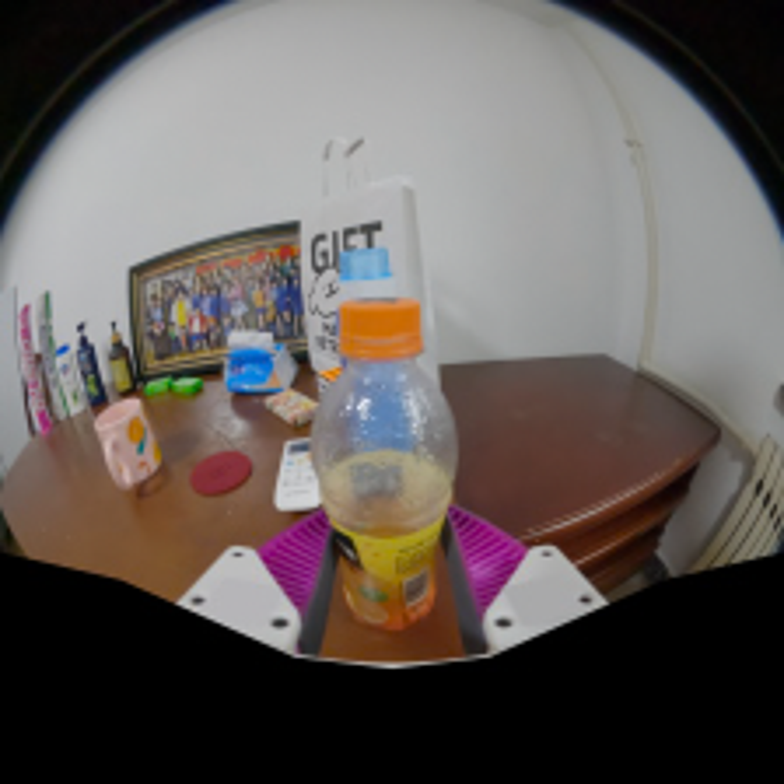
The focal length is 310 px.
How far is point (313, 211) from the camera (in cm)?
49.8
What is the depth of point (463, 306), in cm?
81.0
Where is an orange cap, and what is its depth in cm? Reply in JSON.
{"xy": [383, 330], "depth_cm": 9.3}
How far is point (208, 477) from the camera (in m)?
0.329
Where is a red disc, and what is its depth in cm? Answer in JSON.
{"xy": [222, 467], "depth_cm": 35.1}
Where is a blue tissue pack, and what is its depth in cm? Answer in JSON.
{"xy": [253, 362], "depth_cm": 57.1}
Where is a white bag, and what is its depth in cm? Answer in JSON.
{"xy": [369, 211], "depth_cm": 38.9}
